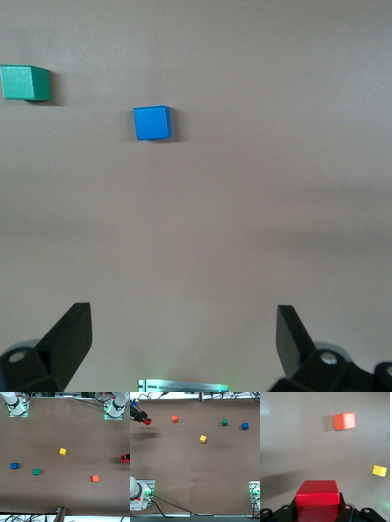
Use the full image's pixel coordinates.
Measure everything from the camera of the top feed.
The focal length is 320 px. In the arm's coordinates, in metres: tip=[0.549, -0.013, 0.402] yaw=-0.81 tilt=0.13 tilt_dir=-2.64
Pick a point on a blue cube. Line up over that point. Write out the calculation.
Blue cube: pixel (150, 122)
Going straight down, the gripper lands at: (207, 176)
Gap right in the image ≈ -0.083 m
Gap up in the image ≈ 0.096 m
Image right, in the arm's axes = (cos(yaw), sin(yaw)) = (cos(-0.81), sin(-0.81)) = (0.689, -0.724)
Image up, in the arm's axes = (-sin(yaw), cos(yaw)) = (0.724, 0.689)
Move = gap right * image right + gap up * image up = -0.083 * (0.689, -0.724) + 0.096 * (0.724, 0.689) = (0.012, 0.126) m
Goal = tip + move = (0.549, -0.013) + (0.012, 0.126) = (0.561, 0.113) m
Length of the move = sqrt(0.012^2 + 0.126^2) = 0.127 m
Lined up before the move (within 0.02 m)? 0.127 >= 0.02, so no
